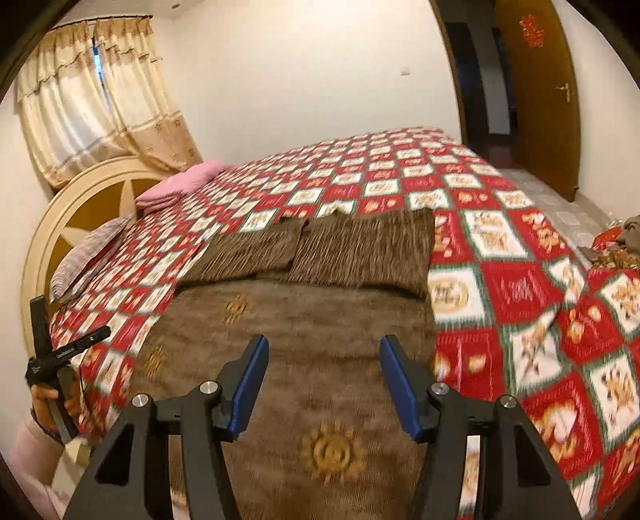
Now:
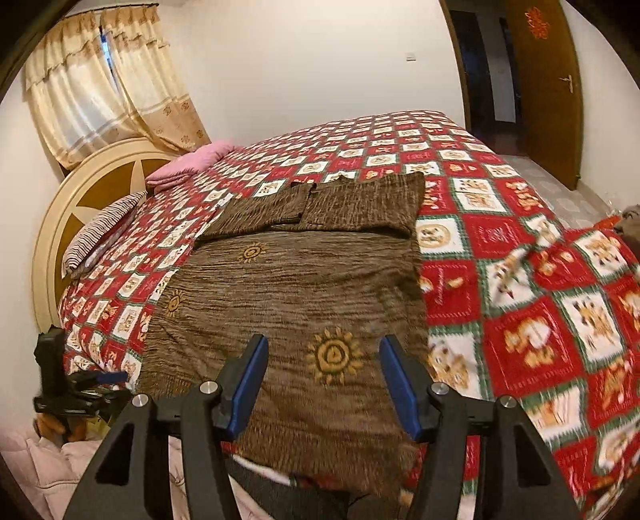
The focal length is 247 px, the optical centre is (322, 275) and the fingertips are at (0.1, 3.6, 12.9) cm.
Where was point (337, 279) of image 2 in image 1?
[335, 358]
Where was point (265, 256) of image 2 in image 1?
[251, 316]
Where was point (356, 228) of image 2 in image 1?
[356, 284]
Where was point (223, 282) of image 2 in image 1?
[204, 346]
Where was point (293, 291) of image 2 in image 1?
[283, 368]
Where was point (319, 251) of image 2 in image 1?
[313, 317]
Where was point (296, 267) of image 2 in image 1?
[285, 337]
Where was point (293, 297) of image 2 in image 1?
[283, 376]
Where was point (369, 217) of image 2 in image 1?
[371, 270]
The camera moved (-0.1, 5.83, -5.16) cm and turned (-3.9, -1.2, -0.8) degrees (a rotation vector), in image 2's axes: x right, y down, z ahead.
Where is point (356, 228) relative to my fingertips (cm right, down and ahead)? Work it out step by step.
Match in image 1: (356, 284)
Lens distortion: small
With the camera's turn undone = (356, 284) rotated by (3.9, 1.2, 0.8) degrees = (361, 268)
Disparity in y = 268 − 228 = 40 px
Pixels from centre = 268 − 275 = -7 px
Depth = (focal length × move down − pixels from centre × move ahead) ÷ disparity = (247 × 5.83 − (-7) × (-5.16)) ÷ 40 = (1440.01 − 36.12) ÷ 40 = 1403.89 ÷ 40 = 35.1 cm
Right of the camera ≈ 4.9 cm
Down from the camera ≈ -6.9 cm
From the fingertips = (right, down, depth) − fingertips = (4.9, -6.9, 35.1) − (0.1, 3.6, 12.9) = (4.8, -10.5, 22.2) cm
Is that point where the fingertips would close? no
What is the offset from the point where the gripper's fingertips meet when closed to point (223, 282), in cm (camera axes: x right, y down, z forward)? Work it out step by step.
Match in image 1: (204, 346)
Lens distortion: too large to triangulate
Depth by eye ≈ 33.3 cm
Right of the camera ≈ -14.2 cm
Down from the camera ≈ 1.0 cm
From the fingertips = (right, down, depth) − fingertips = (-14.2, 1.0, 33.3) − (0.1, 3.6, 12.9) = (-14.3, -2.6, 20.4) cm
Is that point where the fingertips would close? no
